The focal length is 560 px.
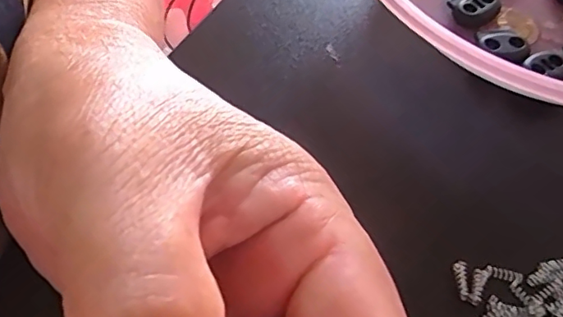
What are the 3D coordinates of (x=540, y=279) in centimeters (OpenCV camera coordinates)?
(8.0, 3.7, 17.8)

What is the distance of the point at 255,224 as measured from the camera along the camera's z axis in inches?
4.38

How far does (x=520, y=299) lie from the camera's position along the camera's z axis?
17.6 centimetres

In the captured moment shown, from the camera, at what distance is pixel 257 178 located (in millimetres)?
114

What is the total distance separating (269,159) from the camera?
116mm

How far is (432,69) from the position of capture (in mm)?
245

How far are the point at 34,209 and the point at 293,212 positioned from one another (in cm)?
4.7

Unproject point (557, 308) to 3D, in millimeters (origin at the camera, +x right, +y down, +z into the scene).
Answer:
(83, 44, 172)

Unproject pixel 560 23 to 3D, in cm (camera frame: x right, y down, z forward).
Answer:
(12.3, -6.0, 24.3)

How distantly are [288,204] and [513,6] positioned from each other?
18.9 centimetres

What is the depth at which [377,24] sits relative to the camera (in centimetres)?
26.0

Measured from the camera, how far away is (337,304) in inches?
4.16

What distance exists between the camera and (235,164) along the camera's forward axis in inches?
4.52

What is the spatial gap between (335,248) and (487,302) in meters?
0.09

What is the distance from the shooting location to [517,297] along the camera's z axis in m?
0.18
